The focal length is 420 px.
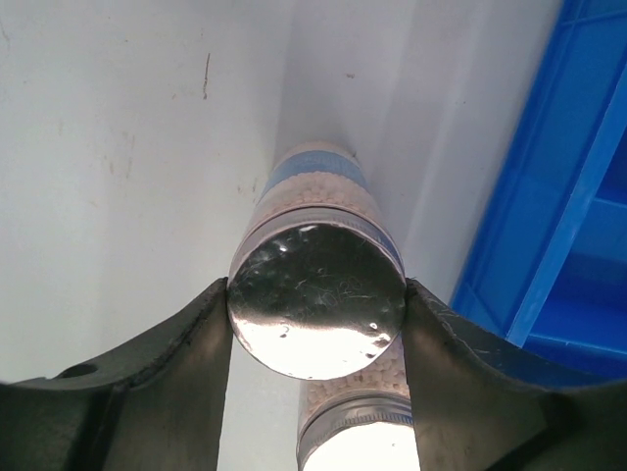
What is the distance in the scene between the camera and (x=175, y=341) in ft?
0.29

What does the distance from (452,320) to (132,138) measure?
0.23 metres

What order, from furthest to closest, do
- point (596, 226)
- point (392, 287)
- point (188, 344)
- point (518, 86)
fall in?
point (596, 226) > point (518, 86) > point (392, 287) > point (188, 344)

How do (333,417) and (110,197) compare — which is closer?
(333,417)

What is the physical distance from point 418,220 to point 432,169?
3.4cm

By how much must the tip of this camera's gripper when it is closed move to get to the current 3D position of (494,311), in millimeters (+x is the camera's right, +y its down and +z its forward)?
(100, 25, 86)

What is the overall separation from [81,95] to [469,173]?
24.1 cm

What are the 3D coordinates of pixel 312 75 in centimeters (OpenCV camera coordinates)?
(-0.1, -9.4, 24.6)

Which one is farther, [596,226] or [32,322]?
[32,322]

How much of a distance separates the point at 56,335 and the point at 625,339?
1.272ft

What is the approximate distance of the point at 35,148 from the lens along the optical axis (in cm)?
26.2

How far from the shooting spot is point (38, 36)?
240mm

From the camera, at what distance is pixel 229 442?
1.138 feet

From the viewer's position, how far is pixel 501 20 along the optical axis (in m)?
0.23

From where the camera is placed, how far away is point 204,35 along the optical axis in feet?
0.78

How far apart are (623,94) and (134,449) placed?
0.21m

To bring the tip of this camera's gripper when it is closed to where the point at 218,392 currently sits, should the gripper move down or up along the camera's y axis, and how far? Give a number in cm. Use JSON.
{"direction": "down", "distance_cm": 2.7}

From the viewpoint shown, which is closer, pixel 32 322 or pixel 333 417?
pixel 333 417

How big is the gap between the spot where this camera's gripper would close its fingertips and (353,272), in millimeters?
27

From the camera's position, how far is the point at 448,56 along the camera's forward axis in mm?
241

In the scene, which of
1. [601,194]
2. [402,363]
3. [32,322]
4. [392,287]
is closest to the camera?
[392,287]

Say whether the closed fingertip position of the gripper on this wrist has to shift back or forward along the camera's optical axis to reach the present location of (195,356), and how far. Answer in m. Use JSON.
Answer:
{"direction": "back", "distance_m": 0.050}

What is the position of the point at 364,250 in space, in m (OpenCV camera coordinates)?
(0.015, 0.004, 0.123)

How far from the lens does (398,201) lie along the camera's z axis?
272 mm

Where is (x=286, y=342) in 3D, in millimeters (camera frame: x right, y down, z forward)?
(-8, 34, 133)

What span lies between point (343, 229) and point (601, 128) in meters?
0.13

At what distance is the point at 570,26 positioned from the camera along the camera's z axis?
22.0 centimetres
